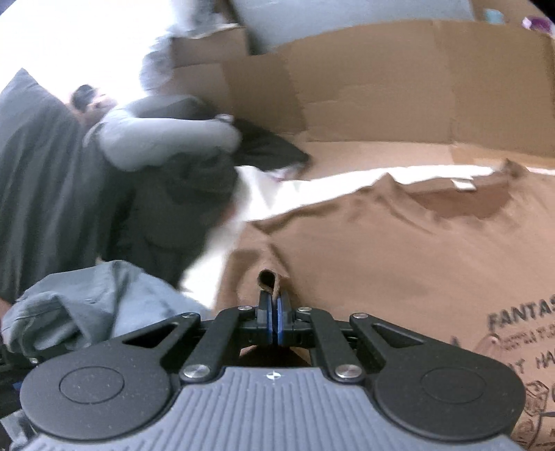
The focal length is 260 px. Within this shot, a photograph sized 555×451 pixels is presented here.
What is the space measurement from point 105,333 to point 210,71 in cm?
49.6

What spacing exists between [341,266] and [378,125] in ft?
1.02

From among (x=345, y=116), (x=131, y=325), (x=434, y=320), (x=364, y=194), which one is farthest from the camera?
(x=345, y=116)

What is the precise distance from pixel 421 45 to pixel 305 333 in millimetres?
422

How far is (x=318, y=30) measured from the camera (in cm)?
33.8

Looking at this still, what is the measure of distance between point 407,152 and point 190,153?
1.128 ft

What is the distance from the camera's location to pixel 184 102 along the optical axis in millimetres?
480

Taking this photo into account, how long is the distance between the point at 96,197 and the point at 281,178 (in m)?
0.32

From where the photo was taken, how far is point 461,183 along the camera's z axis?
0.24 meters

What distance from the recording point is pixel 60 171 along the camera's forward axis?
319 millimetres

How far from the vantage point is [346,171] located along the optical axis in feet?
1.31

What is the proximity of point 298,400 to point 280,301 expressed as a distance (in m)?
0.06

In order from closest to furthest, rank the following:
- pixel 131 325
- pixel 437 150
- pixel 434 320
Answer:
pixel 434 320 < pixel 131 325 < pixel 437 150

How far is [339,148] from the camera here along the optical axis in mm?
453

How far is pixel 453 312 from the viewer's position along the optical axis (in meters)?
0.17

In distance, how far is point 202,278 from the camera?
0.29 meters

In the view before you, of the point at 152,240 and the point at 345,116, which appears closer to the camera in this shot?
the point at 152,240

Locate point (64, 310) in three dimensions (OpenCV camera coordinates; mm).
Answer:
(-247, 85, 217)

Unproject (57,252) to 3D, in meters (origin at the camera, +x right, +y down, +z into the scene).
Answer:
(-0.362, 0.024, 0.314)

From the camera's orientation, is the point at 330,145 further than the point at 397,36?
Yes

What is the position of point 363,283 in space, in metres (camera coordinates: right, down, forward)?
(0.076, 0.041, 0.217)

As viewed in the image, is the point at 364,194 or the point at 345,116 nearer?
the point at 364,194

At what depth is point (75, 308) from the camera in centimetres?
21.4
